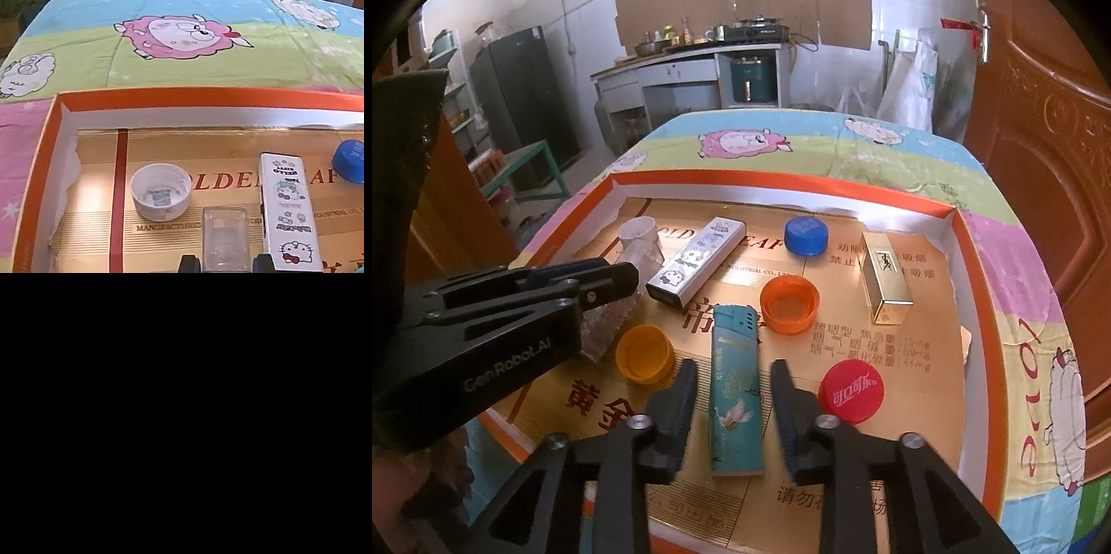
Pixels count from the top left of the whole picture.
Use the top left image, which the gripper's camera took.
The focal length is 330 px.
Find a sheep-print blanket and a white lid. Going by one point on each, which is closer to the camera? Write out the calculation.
Sheep-print blanket: pixel (178, 41), depth: about 28.9 cm
White lid: pixel (160, 191), depth: about 15.9 cm
Compare the depths: 15.9 < 28.9
Closer: white lid
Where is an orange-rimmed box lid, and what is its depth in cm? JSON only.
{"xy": [39, 191], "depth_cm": 13.6}
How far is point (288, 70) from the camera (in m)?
0.28
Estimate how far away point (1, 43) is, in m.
1.27
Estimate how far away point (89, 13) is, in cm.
32.3
